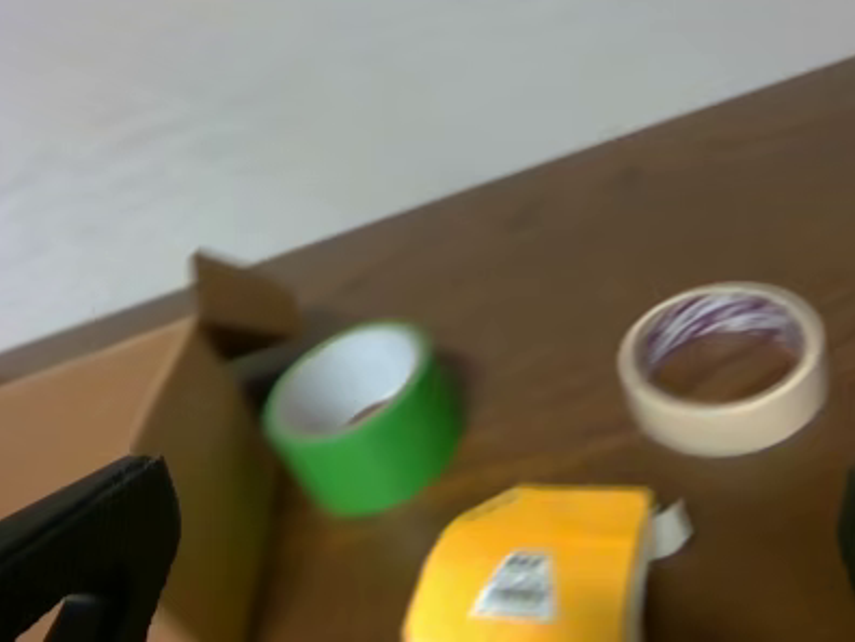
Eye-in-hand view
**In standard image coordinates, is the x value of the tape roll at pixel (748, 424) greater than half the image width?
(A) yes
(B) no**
(A) yes

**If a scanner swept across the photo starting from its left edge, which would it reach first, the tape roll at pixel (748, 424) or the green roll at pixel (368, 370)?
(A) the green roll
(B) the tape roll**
(A) the green roll

